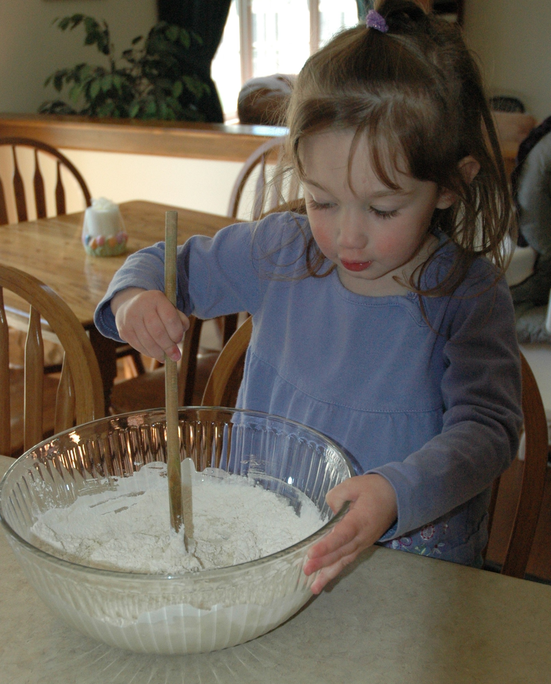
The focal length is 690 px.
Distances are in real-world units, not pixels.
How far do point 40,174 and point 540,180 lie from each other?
1.70 meters

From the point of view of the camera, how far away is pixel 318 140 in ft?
2.38

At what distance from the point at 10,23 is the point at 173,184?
1195 millimetres

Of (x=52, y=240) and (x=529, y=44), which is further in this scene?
(x=529, y=44)

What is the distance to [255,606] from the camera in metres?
0.49

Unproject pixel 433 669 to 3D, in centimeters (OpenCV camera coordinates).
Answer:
(12, 24, 51)

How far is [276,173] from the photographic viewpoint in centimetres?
91

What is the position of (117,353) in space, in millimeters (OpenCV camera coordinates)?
(-474, 35, 2057)

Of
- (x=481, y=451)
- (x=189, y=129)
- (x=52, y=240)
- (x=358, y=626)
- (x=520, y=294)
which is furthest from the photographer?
(x=189, y=129)

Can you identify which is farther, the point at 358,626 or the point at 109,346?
the point at 109,346

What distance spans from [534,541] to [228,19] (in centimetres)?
542

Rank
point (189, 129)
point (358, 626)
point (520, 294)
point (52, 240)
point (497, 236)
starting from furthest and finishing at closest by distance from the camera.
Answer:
point (189, 129)
point (520, 294)
point (52, 240)
point (497, 236)
point (358, 626)

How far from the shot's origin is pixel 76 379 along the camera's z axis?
3.07ft

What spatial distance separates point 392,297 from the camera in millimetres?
881

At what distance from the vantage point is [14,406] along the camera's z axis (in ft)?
5.32

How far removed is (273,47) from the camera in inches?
253

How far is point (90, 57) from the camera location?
4.01 meters

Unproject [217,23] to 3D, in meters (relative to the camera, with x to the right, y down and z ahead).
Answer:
(-0.41, -2.25, 4.84)

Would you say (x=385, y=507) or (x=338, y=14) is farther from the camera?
(x=338, y=14)

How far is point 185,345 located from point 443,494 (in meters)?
1.01

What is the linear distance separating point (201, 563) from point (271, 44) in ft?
21.5

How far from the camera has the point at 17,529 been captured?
57cm

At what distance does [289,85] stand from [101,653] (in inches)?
28.4
